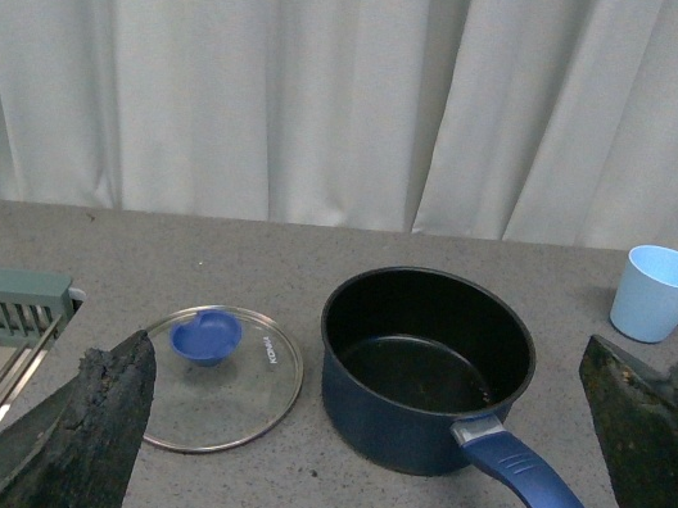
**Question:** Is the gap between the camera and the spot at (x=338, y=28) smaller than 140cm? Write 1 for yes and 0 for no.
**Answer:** 1

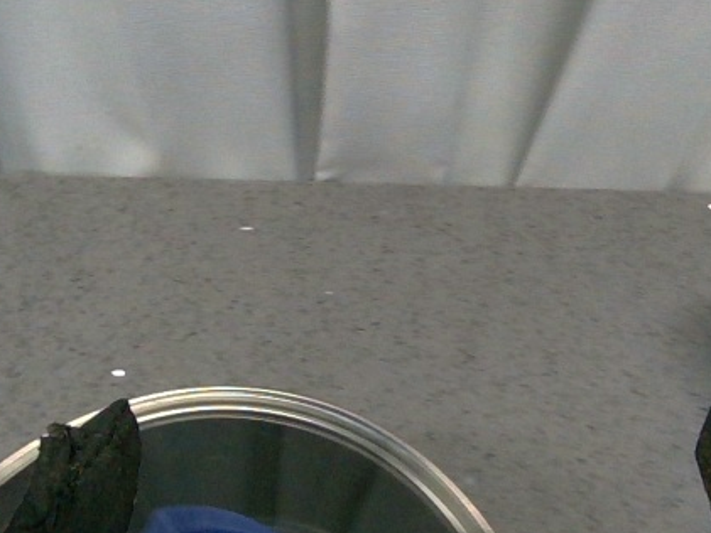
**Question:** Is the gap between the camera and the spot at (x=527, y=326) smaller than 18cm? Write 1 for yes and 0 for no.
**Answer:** 0

